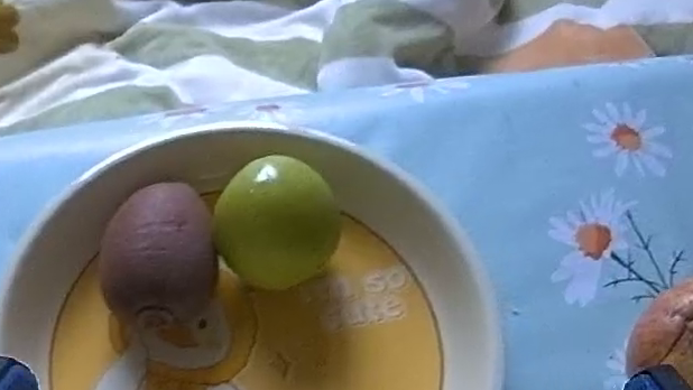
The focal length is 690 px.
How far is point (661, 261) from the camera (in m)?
0.316
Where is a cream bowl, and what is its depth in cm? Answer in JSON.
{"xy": [478, 312], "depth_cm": 26.1}
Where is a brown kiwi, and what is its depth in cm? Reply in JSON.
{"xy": [157, 247], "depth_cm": 26.0}
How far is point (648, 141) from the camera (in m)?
0.363
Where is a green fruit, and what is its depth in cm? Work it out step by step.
Location: (278, 222)
Endpoints: (231, 178), (324, 271)
Size in pixels = √((324 − 231)² + (271 − 178)²) = 132 px
Real size ≈ 5.2 cm
Depth = focal length × real size / size in pixels = 690 × 5.2 / 132 = 27.2 cm
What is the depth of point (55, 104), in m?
0.578
